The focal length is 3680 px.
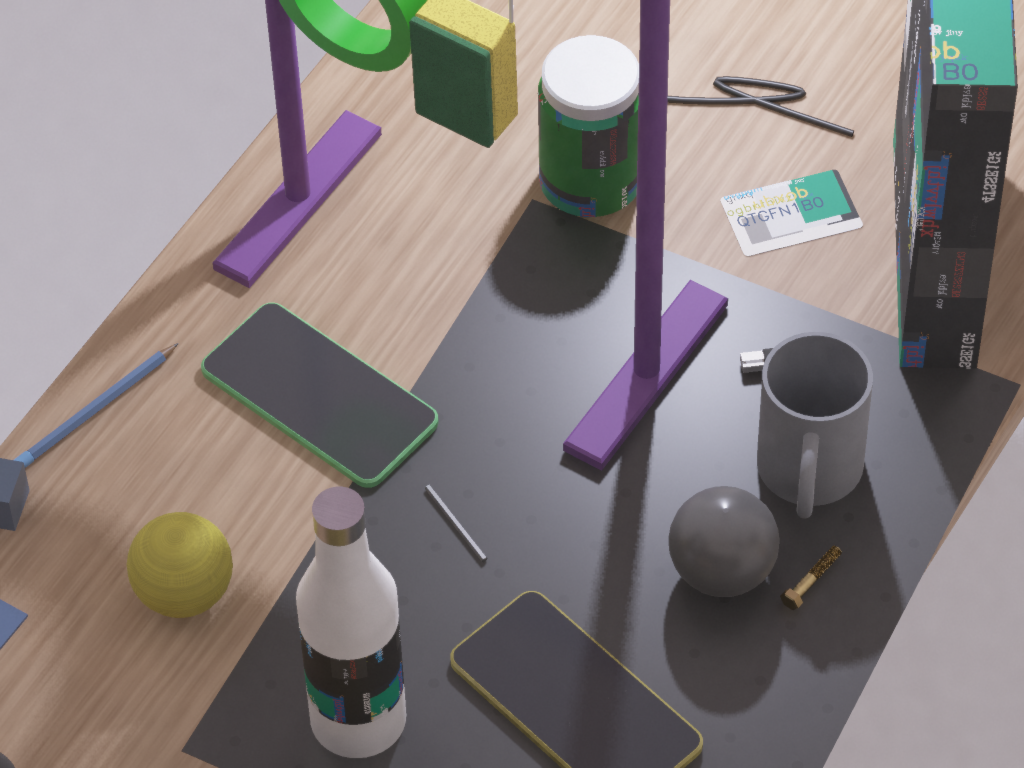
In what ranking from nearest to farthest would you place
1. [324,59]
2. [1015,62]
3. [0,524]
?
[1015,62], [0,524], [324,59]

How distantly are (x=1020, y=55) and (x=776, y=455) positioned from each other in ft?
1.381

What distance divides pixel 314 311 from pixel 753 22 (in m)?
0.398

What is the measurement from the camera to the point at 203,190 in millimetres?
3721

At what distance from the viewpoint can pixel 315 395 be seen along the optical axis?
242.6 cm

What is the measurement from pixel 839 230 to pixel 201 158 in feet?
4.444

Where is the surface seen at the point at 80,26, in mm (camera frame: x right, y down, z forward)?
(-453, -375, 3855)

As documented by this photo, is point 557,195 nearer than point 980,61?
No

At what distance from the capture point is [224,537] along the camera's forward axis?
2.317 m

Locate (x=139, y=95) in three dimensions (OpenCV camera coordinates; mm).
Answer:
(-385, -298, 3797)

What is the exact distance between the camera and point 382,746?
2.270 m

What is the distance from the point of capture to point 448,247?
2.508 metres

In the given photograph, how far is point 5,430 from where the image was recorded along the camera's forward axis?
11.644ft

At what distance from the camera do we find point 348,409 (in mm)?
2419

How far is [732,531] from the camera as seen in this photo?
90.02 inches

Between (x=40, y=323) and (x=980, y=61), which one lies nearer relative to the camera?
(x=980, y=61)

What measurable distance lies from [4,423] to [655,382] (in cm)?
127.4
